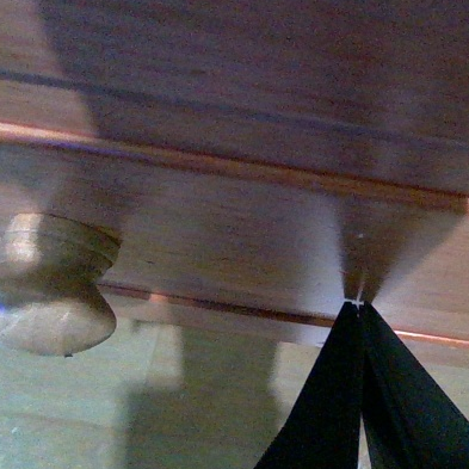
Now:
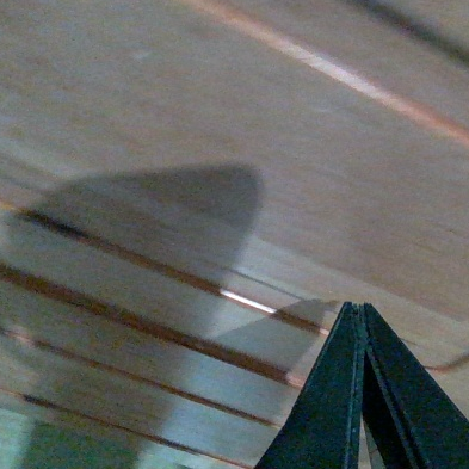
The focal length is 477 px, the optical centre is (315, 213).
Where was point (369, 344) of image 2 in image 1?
on the gripper
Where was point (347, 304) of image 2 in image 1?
on the gripper
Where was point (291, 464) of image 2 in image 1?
on the gripper
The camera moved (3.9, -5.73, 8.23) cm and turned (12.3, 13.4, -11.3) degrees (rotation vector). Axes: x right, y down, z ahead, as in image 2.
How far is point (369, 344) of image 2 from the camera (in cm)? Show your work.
Match in image 1: it moves with the camera, so can't triangulate
Depth ≈ 8.4 cm
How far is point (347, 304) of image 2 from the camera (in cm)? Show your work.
Match in image 1: it moves with the camera, so can't triangulate
Depth ≈ 8.4 cm
